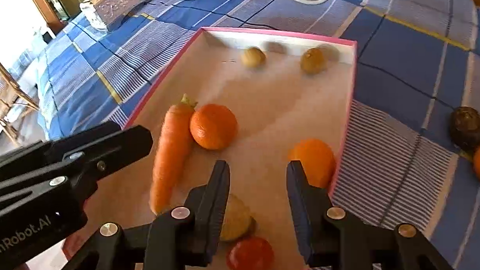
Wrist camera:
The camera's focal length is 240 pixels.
Prompt: To widen the gap between the round yellowish-brown fruit seen at (311, 61) and the orange seen at (213, 125) by nudging only the orange seen at (213, 125), which side of the orange seen at (213, 125) do you touch, right or left, in the camera's view?
Response: right

Prompt: If a scanner swept across the photo starting from its left edge, which would it reach first, the round yellowish-brown fruit seen at (311, 61) or the orange seen at (213, 125)?
Response: the orange

